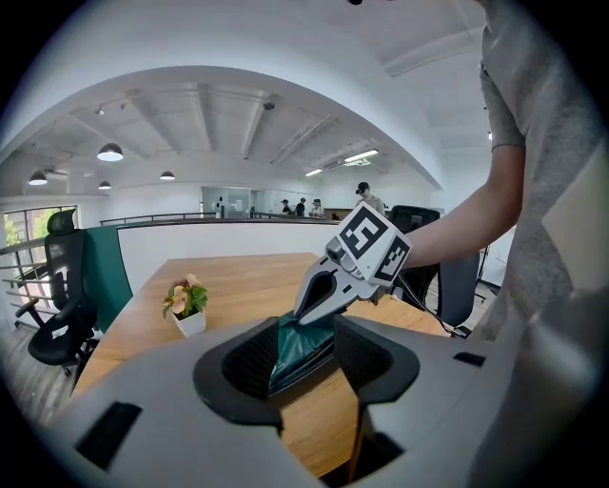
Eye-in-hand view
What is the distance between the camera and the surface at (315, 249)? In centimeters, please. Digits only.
121.0
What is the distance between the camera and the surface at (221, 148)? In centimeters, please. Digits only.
431.4
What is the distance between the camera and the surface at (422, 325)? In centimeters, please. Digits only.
34.7
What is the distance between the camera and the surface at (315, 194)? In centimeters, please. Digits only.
595.5
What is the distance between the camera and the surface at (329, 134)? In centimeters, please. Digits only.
346.0
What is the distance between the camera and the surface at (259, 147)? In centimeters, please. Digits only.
451.9
